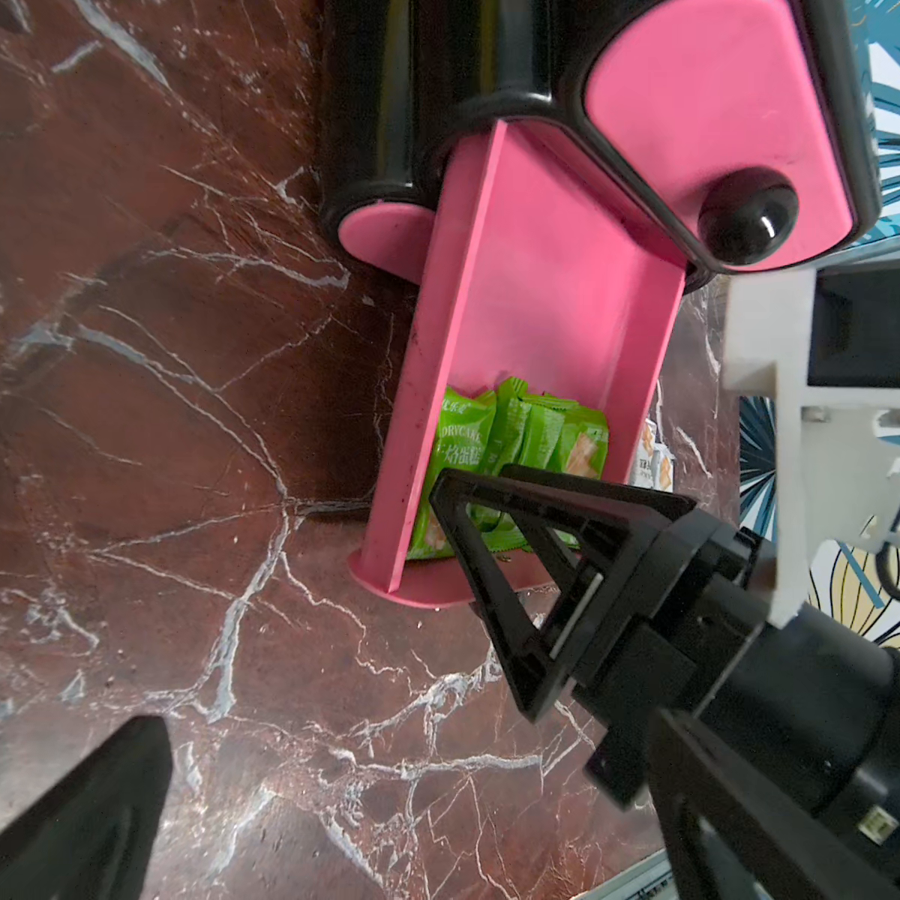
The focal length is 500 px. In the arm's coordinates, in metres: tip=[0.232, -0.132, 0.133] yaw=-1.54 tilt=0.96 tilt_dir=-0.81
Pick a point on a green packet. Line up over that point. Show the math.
Green packet: pixel (465, 417)
Going straight down, the gripper lands at: (159, 630)
Error right in the image ≈ 0.092 m
Error up in the image ≈ 0.074 m
Image right, in the arm's axes = (cos(yaw), sin(yaw)) = (cos(-1.54), sin(-1.54)) = (0.031, -1.000)
Image up, in the arm's axes = (-sin(yaw), cos(yaw)) = (1.000, 0.031)
Move = error right × image right + error up × image up = 0.092 × (0.031, -1.000) + 0.074 × (1.000, 0.031) = (0.077, -0.090) m
Target = tip + move = (0.232, -0.132) + (0.077, -0.090) = (0.309, -0.222) m
Length of the move = √(0.077² + (-0.090)²) = 0.118 m
Lined up to begin with (within 0.02 m)? 0.118 ≥ 0.02, so no
